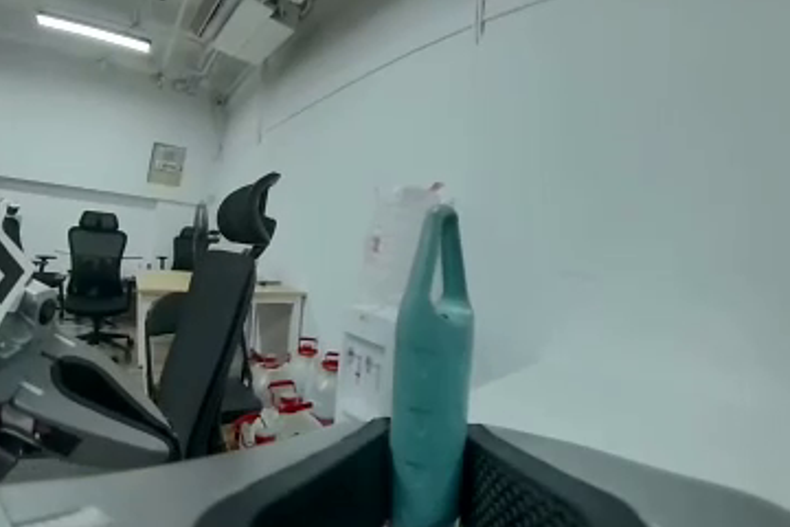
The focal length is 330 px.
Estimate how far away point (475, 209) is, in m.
1.221
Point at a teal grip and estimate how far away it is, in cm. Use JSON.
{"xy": [435, 330], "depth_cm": 8.2}
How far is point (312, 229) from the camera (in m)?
2.037
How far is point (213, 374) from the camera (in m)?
0.527
